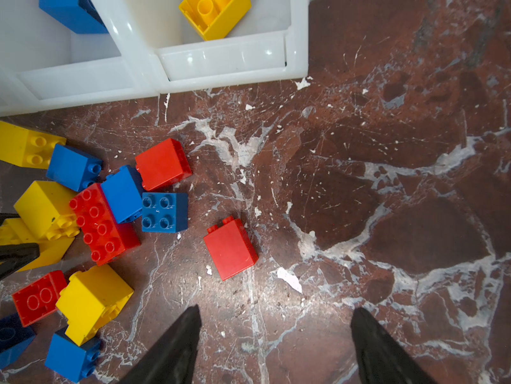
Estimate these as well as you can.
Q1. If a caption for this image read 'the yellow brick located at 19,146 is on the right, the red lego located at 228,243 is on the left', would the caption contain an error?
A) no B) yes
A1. B

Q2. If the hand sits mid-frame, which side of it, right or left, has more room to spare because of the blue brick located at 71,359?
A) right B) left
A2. A

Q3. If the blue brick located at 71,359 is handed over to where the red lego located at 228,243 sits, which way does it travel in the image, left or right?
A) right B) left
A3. A

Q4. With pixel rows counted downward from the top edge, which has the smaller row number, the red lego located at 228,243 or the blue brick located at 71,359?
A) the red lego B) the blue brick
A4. A

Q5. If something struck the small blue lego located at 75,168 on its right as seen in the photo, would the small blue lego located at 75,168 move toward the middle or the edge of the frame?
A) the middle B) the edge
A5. B

